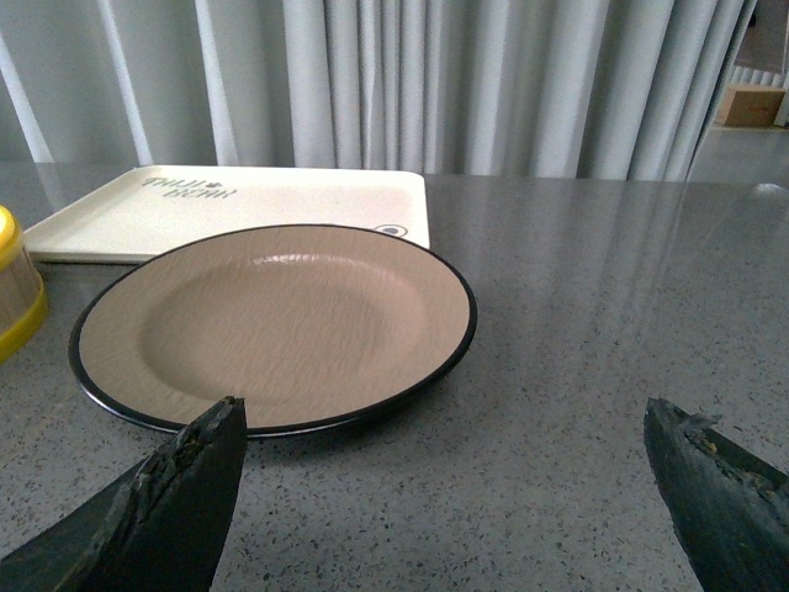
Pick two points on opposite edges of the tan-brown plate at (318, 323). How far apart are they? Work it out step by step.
True size ≈ 21.2 cm
Edges: (74, 331), (474, 331)
Size in pixels = 474 - 74 = 400 px
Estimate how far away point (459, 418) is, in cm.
27.5
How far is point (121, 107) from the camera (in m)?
0.702
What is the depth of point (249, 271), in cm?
35.7
